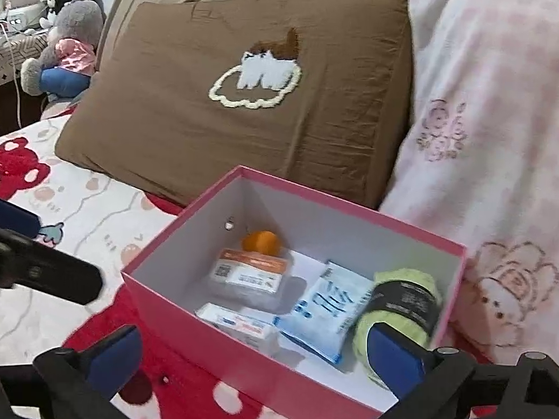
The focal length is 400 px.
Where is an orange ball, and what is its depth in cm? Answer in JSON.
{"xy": [262, 241], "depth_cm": 48.9}
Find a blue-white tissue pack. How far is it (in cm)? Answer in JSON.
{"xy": [327, 307], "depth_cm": 42.7}
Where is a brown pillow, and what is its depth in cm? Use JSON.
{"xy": [255, 93], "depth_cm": 50.6}
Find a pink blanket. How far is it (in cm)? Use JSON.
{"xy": [550, 167], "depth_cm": 29.7}
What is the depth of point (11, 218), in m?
0.20
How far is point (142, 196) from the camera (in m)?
0.63
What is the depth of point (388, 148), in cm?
45.8
